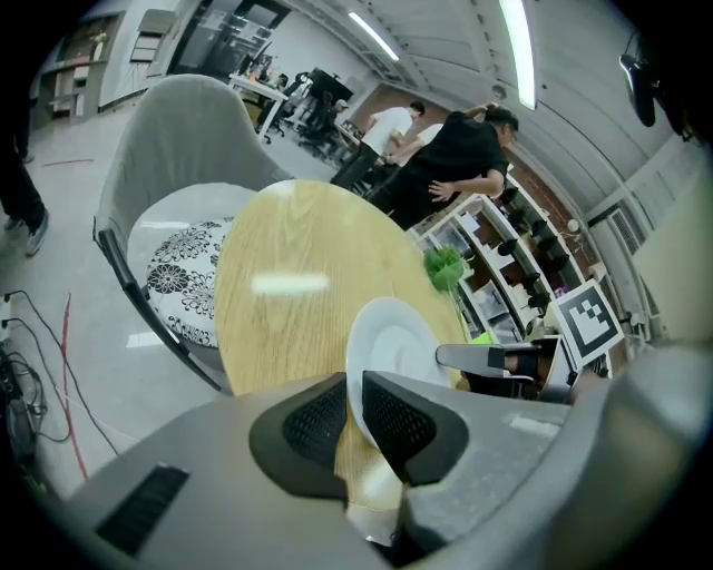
[request] Checking: how far is the point at (404, 244) from my camera right now?
[reply] approximately 0.443 meters
[request] Estimate how far from the lens the point at (334, 197) is.
[reply] approximately 0.308 meters
[request] What is the true 3D distance from the point at (299, 350) to the point at (334, 197)?
[reply] approximately 0.294 meters
